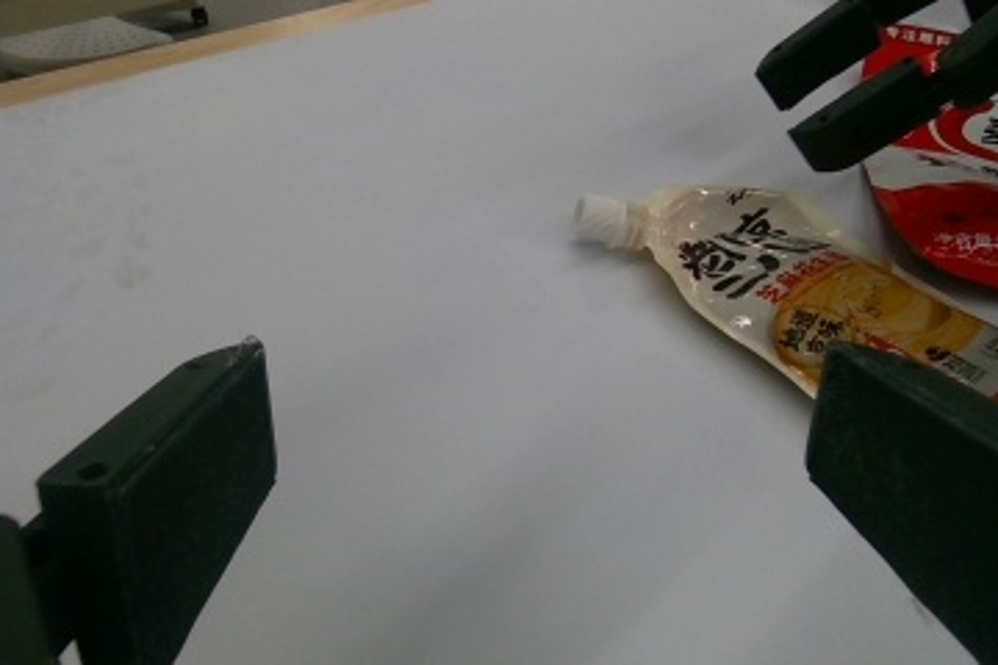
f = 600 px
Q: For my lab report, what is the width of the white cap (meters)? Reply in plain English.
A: It measures about 0.017 meters.
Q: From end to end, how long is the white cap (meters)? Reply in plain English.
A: 0.025 meters, roughly.
